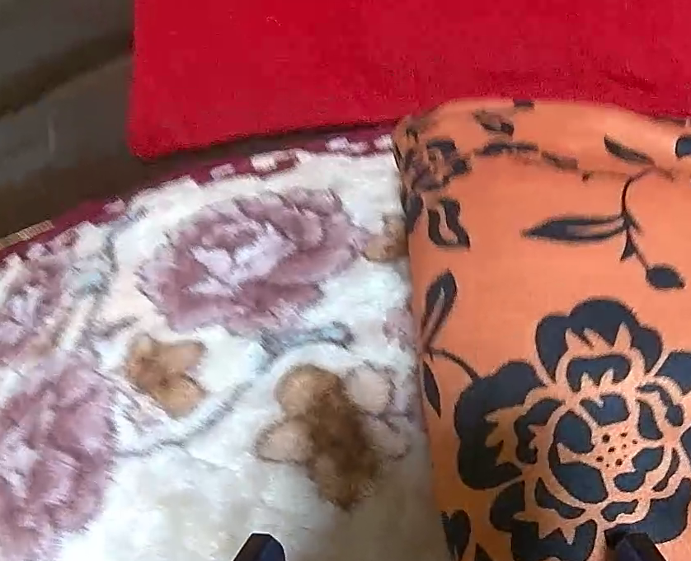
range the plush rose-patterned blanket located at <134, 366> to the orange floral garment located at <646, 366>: 23 centimeters
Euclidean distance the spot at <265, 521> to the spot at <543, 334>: 12 centimeters
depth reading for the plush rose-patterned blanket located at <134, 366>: 24 centimeters
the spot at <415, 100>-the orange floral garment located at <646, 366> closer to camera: the orange floral garment located at <646, 366>
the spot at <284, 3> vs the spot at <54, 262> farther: the spot at <284, 3>
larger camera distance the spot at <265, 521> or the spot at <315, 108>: the spot at <315, 108>
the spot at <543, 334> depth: 12 centimeters
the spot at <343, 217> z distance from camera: 31 centimeters
